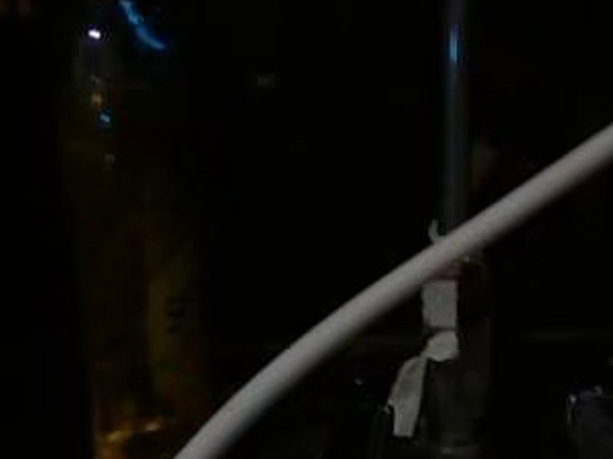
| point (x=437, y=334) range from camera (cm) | 38.3 |
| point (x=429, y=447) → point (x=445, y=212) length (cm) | 12.5 |
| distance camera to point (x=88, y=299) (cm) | 40.2 |
